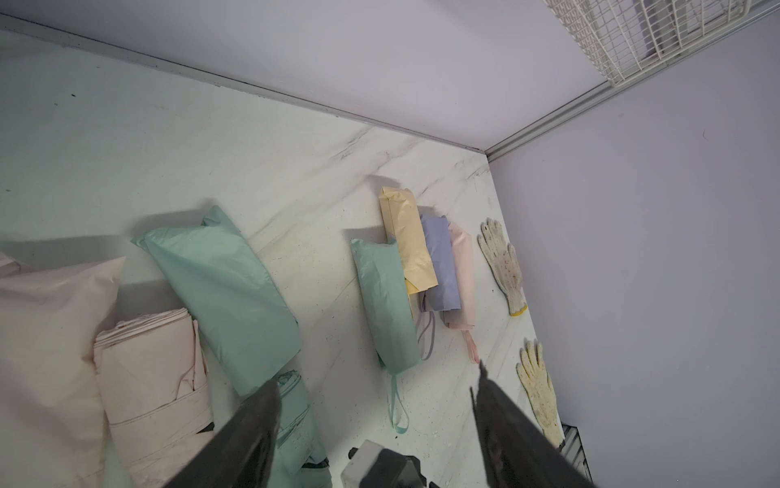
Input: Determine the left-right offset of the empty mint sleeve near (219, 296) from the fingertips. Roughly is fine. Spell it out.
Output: Seven inches left
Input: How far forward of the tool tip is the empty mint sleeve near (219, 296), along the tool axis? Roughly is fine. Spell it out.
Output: Six inches
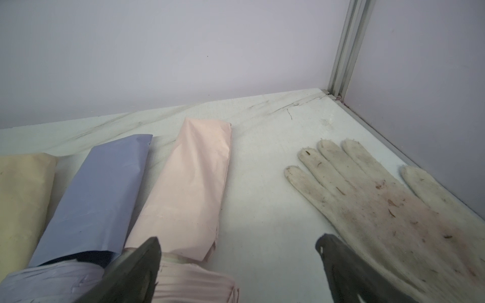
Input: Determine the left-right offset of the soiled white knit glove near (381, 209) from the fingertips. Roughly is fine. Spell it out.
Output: Six inches right
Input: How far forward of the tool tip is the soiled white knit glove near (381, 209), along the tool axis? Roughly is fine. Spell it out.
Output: Three inches
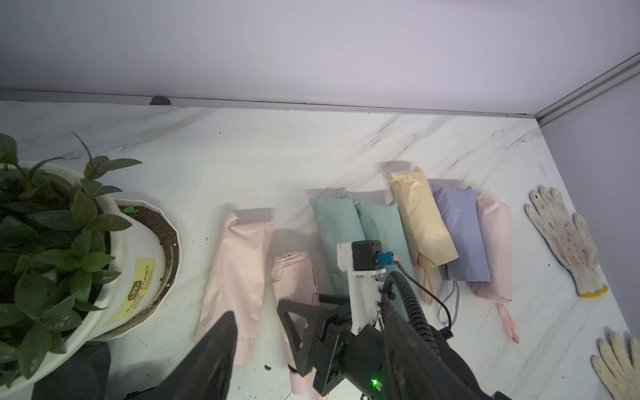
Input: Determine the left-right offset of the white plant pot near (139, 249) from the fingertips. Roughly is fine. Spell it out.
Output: Seven inches left
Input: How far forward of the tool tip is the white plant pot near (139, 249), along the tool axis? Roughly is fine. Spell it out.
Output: Five inches
